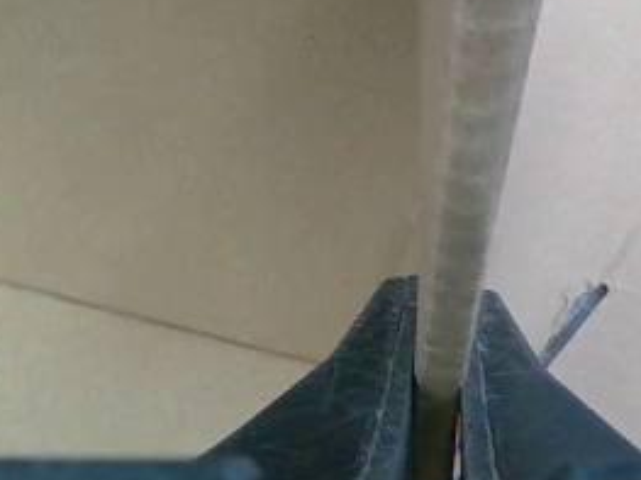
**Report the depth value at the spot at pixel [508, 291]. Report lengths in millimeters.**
244 mm

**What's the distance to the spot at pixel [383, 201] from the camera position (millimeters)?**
185 mm

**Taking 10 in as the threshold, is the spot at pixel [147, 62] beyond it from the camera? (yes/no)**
no

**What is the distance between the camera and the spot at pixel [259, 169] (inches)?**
7.4 in

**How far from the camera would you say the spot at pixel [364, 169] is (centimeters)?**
18.0 cm

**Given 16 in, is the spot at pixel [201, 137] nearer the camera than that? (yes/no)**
yes

